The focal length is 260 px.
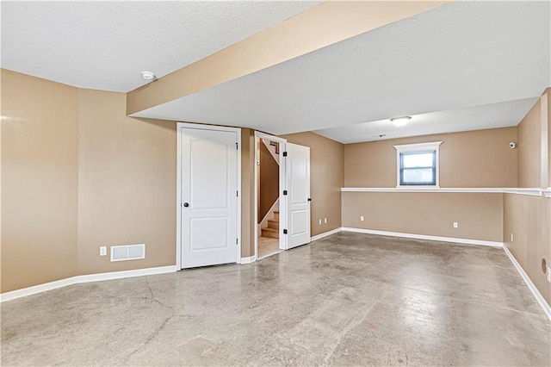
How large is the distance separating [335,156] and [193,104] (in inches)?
183

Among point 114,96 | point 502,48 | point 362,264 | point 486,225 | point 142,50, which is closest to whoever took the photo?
point 502,48

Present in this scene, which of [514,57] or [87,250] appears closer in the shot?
[514,57]

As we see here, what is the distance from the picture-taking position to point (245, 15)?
1869 mm

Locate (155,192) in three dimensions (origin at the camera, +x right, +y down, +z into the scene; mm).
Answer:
(-1715, 129, 3652)

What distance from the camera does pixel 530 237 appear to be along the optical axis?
313 cm

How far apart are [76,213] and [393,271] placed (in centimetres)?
435

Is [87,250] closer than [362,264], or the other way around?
[87,250]

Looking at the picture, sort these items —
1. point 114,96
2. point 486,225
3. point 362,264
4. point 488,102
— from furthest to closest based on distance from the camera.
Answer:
point 486,225 → point 362,264 → point 114,96 → point 488,102

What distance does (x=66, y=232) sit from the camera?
3164mm

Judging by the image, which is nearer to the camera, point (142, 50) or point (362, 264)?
point (142, 50)

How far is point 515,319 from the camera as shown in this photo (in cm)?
237

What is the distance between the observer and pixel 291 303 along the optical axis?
271cm

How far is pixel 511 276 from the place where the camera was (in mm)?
3496

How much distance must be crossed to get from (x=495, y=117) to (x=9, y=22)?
6.34 metres

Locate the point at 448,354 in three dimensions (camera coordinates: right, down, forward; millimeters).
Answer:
(1273, 1254, 1877)

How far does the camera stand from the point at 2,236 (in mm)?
2705

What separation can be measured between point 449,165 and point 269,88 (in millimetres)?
5175

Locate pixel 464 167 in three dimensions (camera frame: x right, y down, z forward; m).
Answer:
(4.14, -0.35, 5.60)

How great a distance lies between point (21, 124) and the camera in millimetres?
2834

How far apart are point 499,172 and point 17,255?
787cm

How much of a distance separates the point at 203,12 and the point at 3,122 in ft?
8.56

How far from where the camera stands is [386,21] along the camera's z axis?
5.06ft
